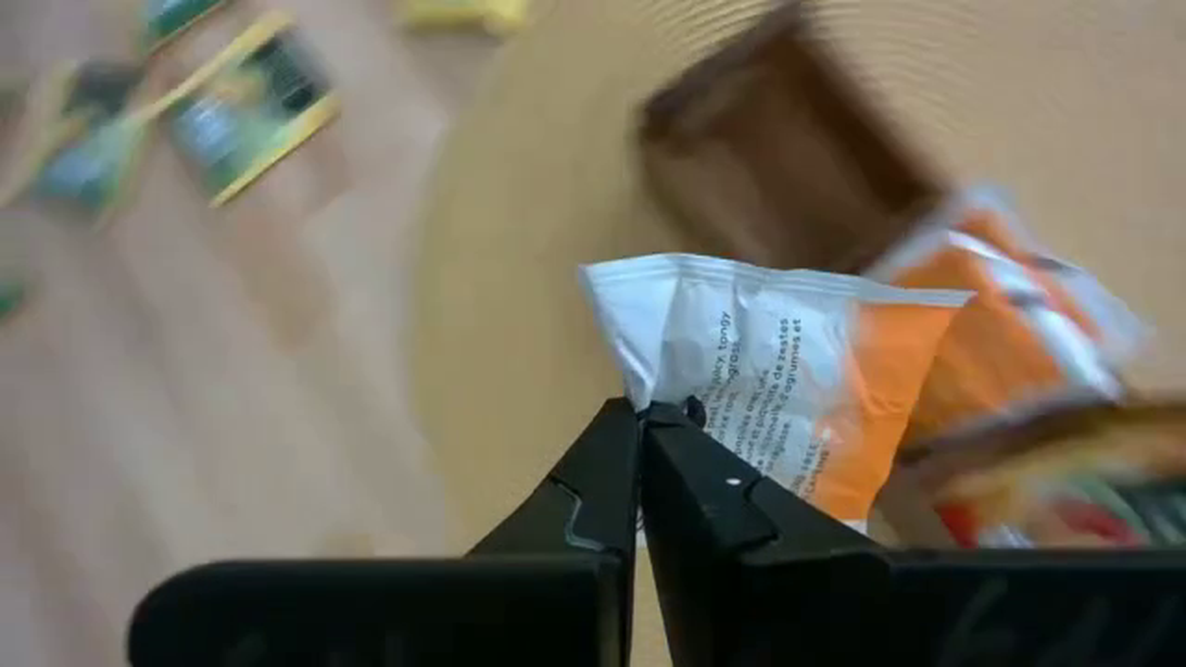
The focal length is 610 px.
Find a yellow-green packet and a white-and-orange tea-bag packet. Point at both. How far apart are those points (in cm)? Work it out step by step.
Yellow-green packet: pixel (252, 104), depth ≈ 29.9 cm
White-and-orange tea-bag packet: pixel (797, 345), depth ≈ 11.3 cm
Difference in the image plane ≈ 23.8 cm
Depth difference = 29.9 - 11.3 = 18.6 cm
Distance = sqrt(difference in the image plane^2 + depth difference^2) = sqrt(23.8^2 + 18.6^2) = 30.2 cm
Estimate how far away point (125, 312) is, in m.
0.30
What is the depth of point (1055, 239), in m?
0.25
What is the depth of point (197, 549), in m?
0.29
